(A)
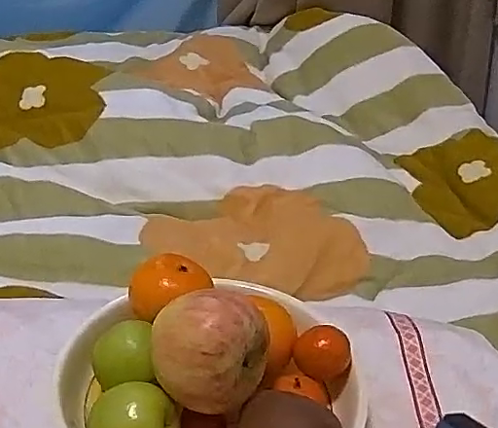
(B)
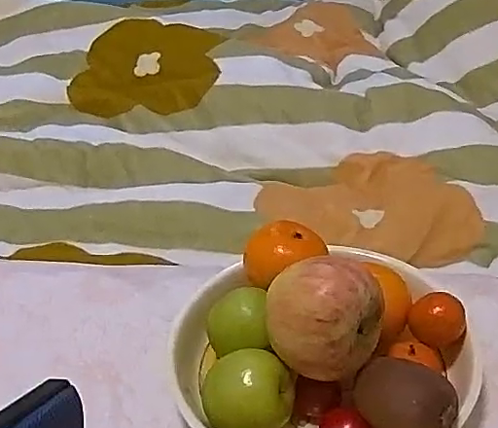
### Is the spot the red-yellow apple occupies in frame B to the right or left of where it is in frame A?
right

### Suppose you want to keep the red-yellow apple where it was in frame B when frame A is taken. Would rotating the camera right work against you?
yes

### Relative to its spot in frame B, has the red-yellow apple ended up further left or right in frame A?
left

